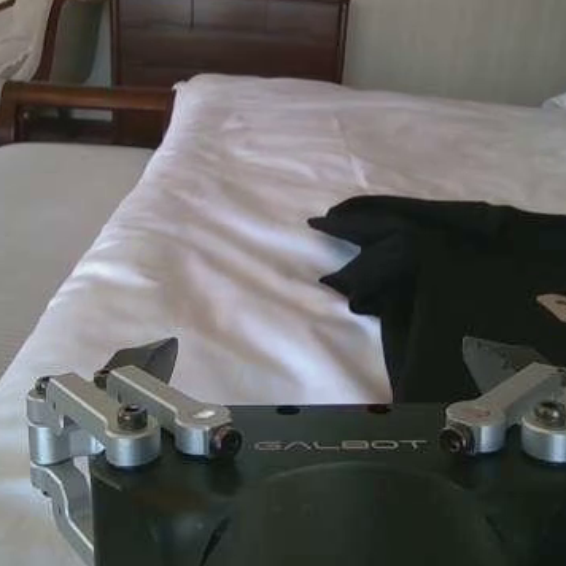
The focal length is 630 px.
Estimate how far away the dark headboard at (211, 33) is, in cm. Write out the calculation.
Real size ≈ 113.3 cm
Edges: (112, 33), (345, 33)
Size in pixels = 345 - 112 = 233 px
Depth = focal length · real size / size in pixels = 630 · 113.3 / 233 = 306.3 cm
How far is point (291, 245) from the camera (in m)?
0.61
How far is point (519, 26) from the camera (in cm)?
354.7
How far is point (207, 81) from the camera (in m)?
1.62
